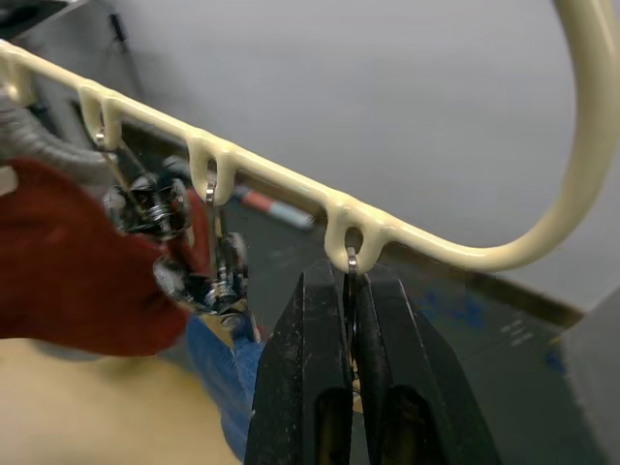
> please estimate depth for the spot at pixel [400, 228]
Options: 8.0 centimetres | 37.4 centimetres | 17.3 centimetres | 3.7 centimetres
8.0 centimetres
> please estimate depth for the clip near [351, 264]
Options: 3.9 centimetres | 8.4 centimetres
8.4 centimetres
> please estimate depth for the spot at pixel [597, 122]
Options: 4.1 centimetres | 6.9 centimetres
6.9 centimetres
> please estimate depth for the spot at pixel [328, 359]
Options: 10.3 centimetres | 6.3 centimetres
6.3 centimetres
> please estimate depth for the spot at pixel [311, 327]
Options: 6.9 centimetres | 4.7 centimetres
6.9 centimetres
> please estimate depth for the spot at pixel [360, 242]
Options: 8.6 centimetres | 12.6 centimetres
8.6 centimetres
